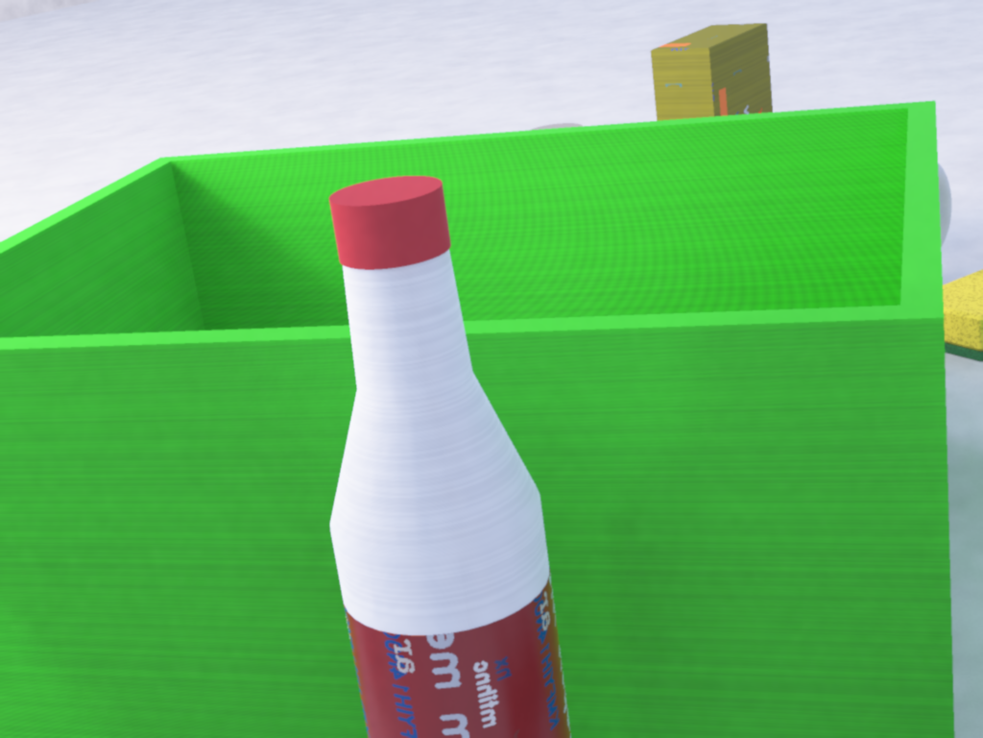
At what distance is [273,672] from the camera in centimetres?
53.7

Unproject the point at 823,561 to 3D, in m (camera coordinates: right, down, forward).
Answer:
(0.102, 0.059, 0.466)

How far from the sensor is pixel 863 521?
18.01 inches

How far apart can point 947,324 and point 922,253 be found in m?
0.385

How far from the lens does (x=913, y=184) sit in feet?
1.852

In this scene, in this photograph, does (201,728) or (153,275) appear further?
(153,275)

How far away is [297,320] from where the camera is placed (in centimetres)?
81.2

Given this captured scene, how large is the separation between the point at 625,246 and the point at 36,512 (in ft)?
1.084

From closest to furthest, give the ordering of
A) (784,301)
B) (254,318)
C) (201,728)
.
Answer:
1. (201,728)
2. (784,301)
3. (254,318)

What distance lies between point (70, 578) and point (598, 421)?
21.0cm

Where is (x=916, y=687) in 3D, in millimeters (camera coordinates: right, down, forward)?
(133, 100, 474)

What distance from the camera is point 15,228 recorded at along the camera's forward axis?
4.849 ft

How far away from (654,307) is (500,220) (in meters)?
0.089

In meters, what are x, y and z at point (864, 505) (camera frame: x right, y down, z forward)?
(0.113, 0.041, 0.456)

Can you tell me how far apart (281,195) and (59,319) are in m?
0.146

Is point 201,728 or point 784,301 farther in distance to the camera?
point 784,301

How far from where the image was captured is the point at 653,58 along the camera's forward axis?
0.944 metres

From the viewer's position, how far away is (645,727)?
505mm

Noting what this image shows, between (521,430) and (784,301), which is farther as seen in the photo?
(784,301)

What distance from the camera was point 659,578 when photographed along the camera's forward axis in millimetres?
483

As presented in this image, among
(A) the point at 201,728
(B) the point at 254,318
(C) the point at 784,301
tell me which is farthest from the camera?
(B) the point at 254,318

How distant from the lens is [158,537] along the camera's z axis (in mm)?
528

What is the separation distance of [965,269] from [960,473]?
1.032 ft
